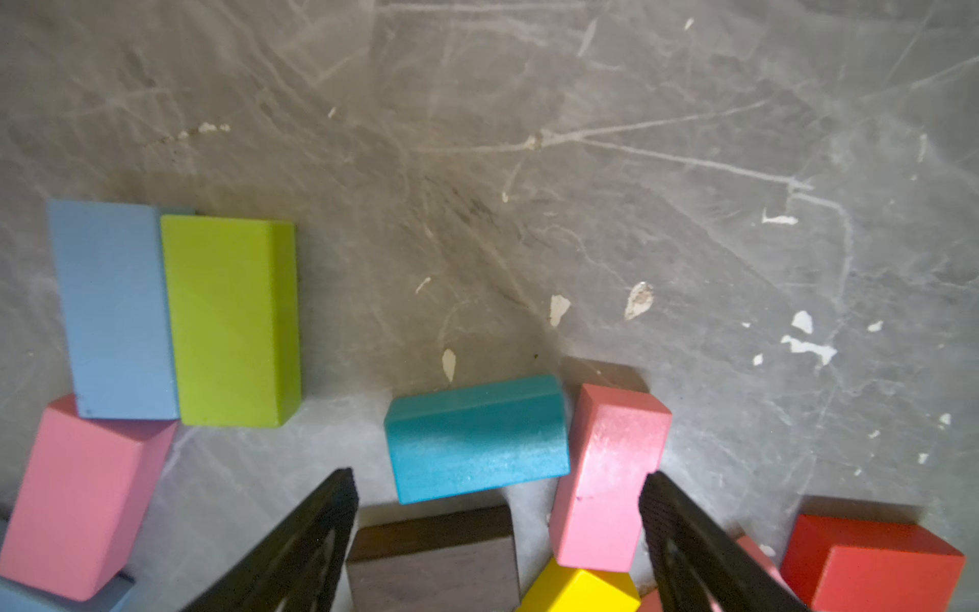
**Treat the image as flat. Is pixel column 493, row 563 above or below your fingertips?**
below

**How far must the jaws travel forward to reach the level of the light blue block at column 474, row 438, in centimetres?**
1.9 centimetres

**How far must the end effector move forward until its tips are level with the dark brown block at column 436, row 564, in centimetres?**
0.6 centimetres

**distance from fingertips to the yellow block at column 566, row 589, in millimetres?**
67 millimetres

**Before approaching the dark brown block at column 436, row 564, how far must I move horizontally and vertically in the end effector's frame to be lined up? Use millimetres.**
20 millimetres left / 47 millimetres down

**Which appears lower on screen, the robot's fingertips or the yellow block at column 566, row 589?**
the yellow block at column 566, row 589

